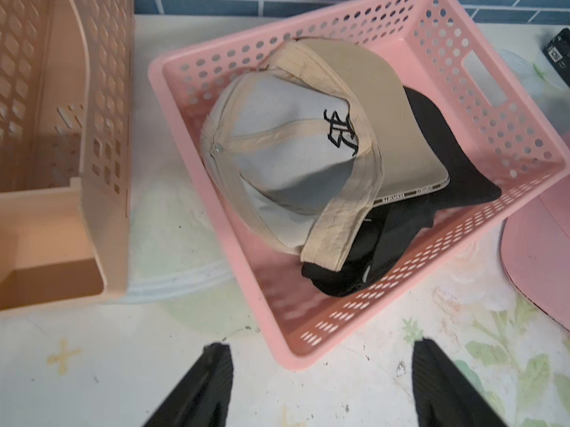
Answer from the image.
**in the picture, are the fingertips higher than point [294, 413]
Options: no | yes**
yes

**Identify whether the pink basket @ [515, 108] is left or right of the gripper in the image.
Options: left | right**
right

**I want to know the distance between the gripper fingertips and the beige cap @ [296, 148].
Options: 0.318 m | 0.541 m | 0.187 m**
0.187 m

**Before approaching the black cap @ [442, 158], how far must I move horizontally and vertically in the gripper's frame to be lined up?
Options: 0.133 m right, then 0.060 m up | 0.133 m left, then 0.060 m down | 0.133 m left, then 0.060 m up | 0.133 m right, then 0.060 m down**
0.133 m right, then 0.060 m down

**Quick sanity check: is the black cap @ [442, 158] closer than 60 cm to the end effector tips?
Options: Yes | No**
Yes

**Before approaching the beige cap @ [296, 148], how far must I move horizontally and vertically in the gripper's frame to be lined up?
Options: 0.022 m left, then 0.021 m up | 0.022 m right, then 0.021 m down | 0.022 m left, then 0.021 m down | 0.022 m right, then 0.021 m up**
0.022 m left, then 0.021 m down

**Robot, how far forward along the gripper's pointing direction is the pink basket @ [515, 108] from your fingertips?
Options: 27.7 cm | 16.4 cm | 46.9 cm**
27.7 cm

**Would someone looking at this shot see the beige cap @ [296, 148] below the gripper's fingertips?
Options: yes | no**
no

